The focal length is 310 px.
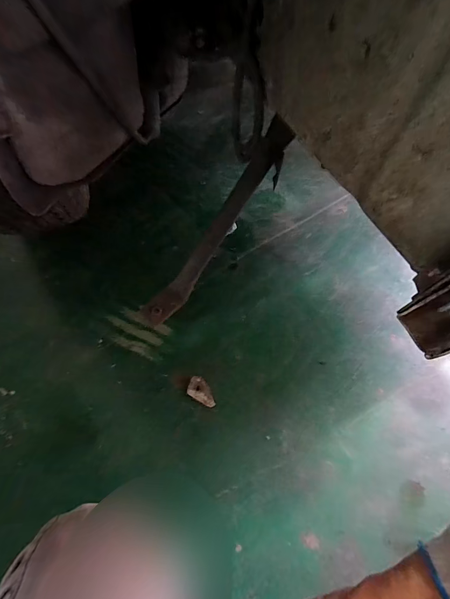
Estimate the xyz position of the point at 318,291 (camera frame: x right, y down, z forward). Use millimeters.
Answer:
(244, -22, 813)

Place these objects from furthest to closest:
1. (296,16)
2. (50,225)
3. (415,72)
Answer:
(50,225) → (296,16) → (415,72)

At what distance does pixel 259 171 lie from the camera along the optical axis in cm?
30.0

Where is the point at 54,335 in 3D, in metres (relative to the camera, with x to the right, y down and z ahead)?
(-0.364, 0.077, 0.664)

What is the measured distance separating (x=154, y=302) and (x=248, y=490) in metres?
0.44

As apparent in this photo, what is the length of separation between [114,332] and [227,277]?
0.30m

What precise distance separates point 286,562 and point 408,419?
37.7 centimetres

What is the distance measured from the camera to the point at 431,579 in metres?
0.27

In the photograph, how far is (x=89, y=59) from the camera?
0.699 feet

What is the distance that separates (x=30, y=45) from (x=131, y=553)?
38.3 centimetres

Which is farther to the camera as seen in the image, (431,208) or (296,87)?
(296,87)

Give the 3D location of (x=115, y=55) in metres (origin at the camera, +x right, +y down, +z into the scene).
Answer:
(-0.083, -0.185, 0.235)

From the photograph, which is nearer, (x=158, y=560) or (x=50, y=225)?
(x=158, y=560)

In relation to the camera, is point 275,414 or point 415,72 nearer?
point 415,72

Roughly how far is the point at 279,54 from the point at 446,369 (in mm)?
758

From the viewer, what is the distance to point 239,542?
0.55m

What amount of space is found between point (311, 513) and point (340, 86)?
2.179 feet

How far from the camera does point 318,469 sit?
615mm

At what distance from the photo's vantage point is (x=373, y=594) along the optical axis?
0.887 feet

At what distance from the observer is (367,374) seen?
711mm

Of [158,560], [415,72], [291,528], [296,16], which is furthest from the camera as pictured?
[291,528]

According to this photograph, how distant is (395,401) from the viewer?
0.69 m

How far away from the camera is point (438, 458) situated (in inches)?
25.26
